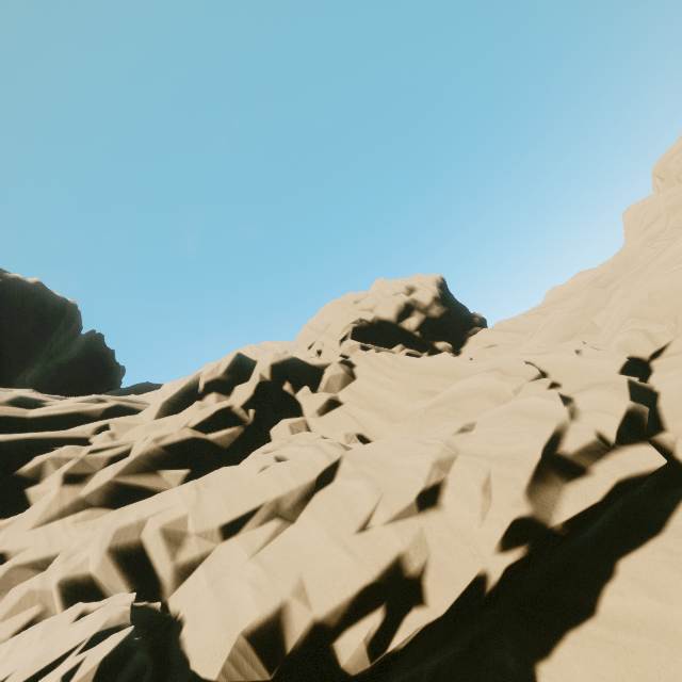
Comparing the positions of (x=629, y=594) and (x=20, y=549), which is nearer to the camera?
(x=629, y=594)

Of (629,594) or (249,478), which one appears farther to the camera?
(249,478)

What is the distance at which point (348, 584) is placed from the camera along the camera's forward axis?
581cm

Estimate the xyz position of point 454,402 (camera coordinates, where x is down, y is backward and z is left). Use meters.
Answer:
(1.90, -10.58, -3.52)

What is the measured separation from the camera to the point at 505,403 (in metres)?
9.20

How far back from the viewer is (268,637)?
17.6 feet

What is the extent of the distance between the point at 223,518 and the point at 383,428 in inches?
242

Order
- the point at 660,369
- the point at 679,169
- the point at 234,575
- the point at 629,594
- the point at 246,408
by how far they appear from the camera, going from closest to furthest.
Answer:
the point at 629,594 < the point at 234,575 < the point at 660,369 < the point at 246,408 < the point at 679,169

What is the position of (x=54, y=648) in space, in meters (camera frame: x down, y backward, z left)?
(4.15, -4.60, 3.86)

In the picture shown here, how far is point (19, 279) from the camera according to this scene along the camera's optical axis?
4053cm

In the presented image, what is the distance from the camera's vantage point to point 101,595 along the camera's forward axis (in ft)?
24.9

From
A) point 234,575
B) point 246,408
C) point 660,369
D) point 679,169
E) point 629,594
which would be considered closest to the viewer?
point 629,594

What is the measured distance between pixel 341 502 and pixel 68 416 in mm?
13833

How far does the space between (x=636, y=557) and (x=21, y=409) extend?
20389 mm

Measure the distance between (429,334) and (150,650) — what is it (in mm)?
19479

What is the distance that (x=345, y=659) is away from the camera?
5.35 meters

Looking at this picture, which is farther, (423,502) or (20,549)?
(20,549)

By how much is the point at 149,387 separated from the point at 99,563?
106 ft

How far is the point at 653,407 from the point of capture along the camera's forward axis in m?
7.54

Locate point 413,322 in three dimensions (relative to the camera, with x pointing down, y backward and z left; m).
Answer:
(-1.18, -21.52, -4.61)

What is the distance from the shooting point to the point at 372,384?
1435cm

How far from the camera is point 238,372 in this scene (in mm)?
15188

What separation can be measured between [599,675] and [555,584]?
1384 millimetres
